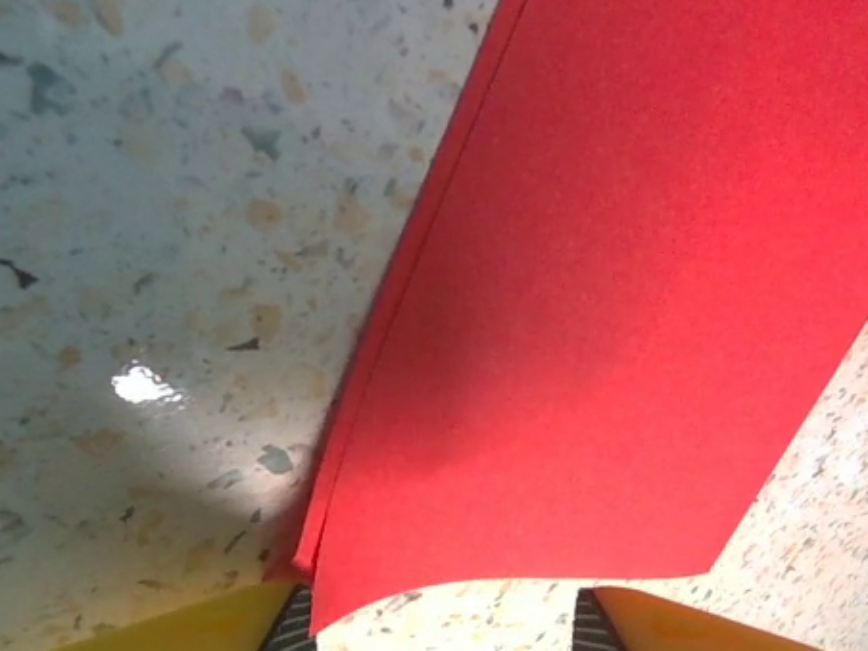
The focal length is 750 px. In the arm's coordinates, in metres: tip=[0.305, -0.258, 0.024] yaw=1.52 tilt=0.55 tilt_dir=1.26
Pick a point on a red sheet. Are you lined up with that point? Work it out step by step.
Red sheet: at (734, 89)
Spot straight below the gripper: (395, 546)
Error right in the image ≈ 0.047 m
Error up in the image ≈ 0.055 m
Image right, in the arm's axes = (cos(yaw), sin(yaw)) = (cos(1.52), sin(1.52)) = (0.051, 0.999)
Image up, in the arm's axes = (-sin(yaw), cos(yaw)) = (-0.999, 0.051)
Move = error right × image right + error up × image up = 0.047 × (0.051, 0.999) + 0.055 × (-0.999, 0.051) = (-0.053, 0.050) m
Target = tip + move = (0.305, -0.258) + (-0.053, 0.050) = (0.252, -0.208) m
Distance to move = √((-0.053)² + 0.050²) = 0.073 m
Lined up (within 0.02 m)? 0.073 ≥ 0.02, so no
